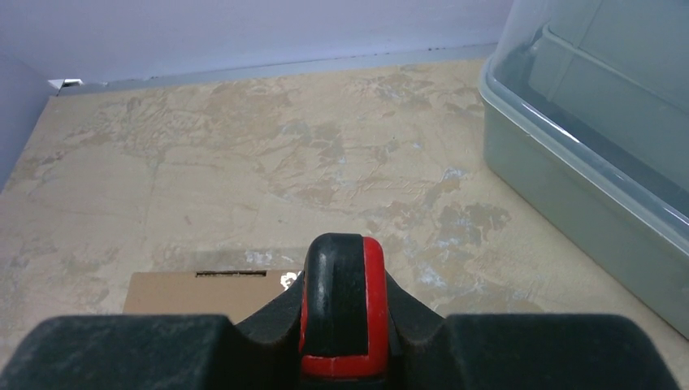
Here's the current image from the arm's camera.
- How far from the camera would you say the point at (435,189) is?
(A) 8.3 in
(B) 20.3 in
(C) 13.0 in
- (C)
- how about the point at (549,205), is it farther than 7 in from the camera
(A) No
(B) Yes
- (B)
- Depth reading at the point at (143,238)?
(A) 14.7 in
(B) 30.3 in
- (A)
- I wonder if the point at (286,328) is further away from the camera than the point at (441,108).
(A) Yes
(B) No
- (B)
